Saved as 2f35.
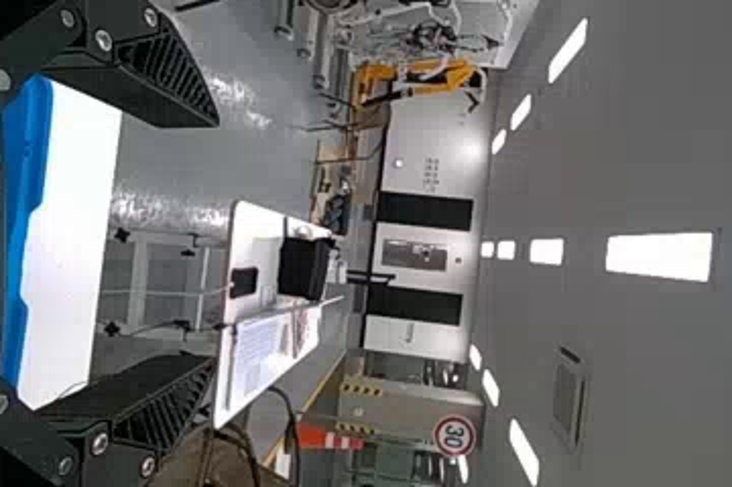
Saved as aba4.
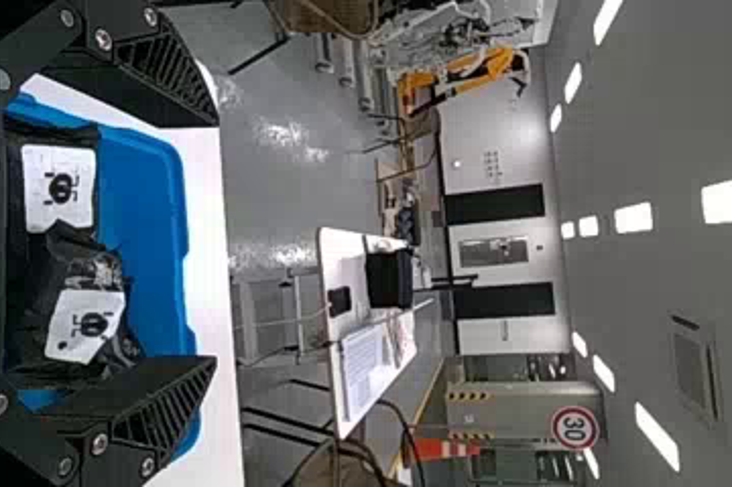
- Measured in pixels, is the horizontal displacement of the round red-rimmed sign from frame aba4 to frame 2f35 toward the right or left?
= left
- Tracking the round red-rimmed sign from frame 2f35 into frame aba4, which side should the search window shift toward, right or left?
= right
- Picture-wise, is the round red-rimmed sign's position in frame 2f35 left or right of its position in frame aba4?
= left
